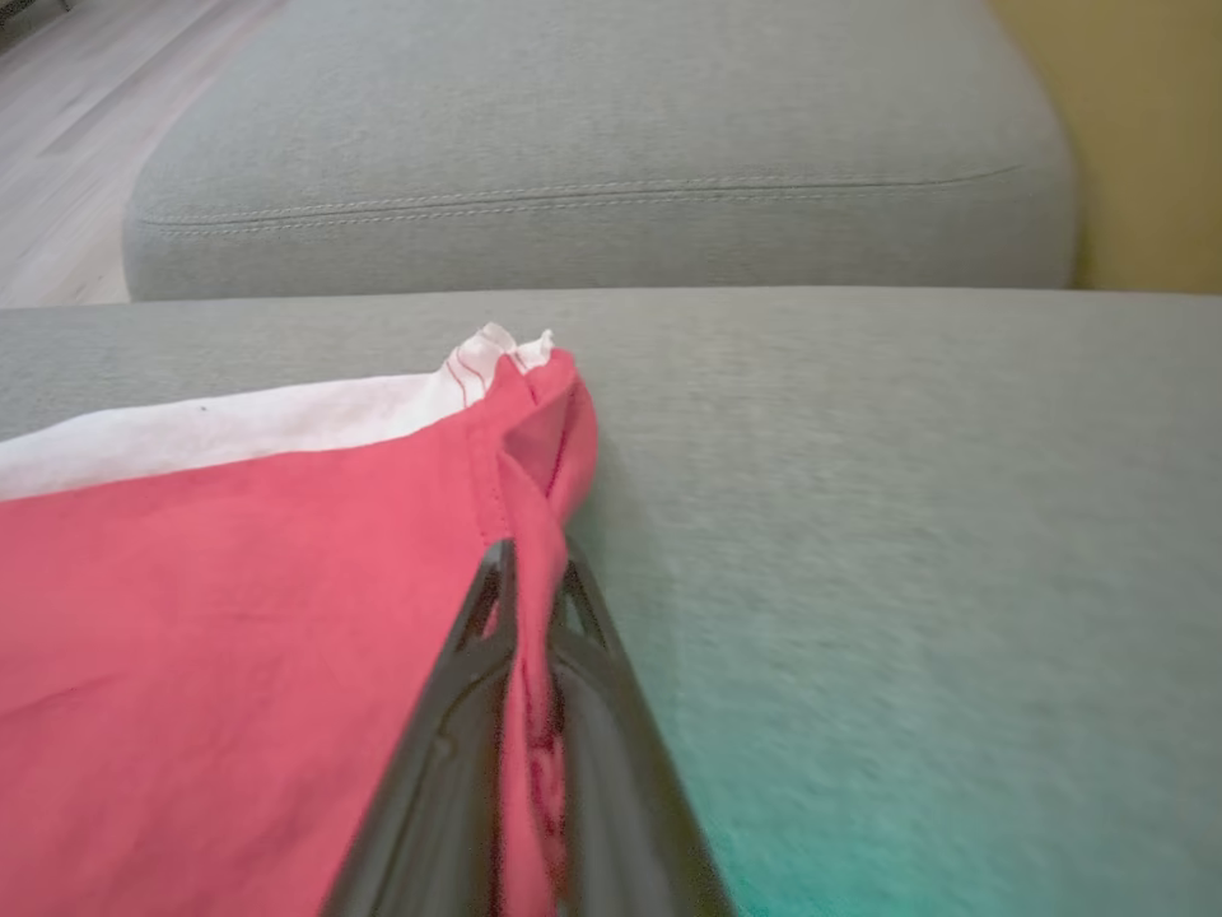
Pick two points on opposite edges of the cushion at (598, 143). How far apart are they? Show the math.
Physical size ~ 49.8 cm
Edge pixels: (157, 150), (1062, 137)
Size in pixels = sqrt((1062 - 157)**2 + (150 - 137)**2) = 905 px
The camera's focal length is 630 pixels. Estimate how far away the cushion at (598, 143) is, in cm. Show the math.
Distance = focal length * physical size / size in pixels = 630 * 49.8 / 905 = 34.7 cm
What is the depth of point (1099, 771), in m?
0.095
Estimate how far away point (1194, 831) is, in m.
0.089
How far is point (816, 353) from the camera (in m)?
0.162
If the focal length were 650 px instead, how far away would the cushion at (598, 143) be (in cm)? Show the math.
Distance = focal length * physical size / size in pixels = 650 * 49.8 / 905 = 35.8 cm
